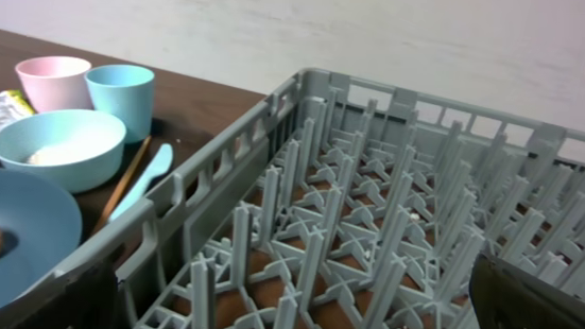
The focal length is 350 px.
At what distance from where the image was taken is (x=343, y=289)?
0.910ft

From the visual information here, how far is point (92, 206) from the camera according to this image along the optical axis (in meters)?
0.342

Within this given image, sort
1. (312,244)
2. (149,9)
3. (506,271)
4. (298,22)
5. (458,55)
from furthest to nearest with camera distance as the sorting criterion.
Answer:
(149,9) > (298,22) > (458,55) > (312,244) > (506,271)

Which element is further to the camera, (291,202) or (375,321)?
(291,202)

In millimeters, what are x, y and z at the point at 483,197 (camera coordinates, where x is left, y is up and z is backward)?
(-228, -40, -408)

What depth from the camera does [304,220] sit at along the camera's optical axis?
1.101ft

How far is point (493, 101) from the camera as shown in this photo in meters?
0.539

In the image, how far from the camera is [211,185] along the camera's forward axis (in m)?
0.295

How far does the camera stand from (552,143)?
44.0 centimetres

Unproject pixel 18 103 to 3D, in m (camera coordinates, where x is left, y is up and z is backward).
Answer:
(0.324, 0.072, -0.405)

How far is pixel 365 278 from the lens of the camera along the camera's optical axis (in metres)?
0.298

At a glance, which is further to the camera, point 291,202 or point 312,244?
point 291,202

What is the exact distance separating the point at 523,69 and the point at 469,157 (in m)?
0.169

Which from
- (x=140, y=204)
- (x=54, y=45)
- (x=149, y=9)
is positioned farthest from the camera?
(x=54, y=45)

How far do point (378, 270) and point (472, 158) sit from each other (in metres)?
0.263

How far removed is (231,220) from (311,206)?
0.291 ft

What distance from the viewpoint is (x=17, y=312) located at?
0.200ft

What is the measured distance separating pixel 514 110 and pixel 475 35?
0.137 meters

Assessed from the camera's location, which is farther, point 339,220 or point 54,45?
point 54,45

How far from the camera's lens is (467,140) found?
46.9cm

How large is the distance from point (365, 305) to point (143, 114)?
1.116ft

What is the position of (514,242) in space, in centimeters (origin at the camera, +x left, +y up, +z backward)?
(-19.3, -6.8, -29.7)

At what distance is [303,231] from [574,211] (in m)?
0.265
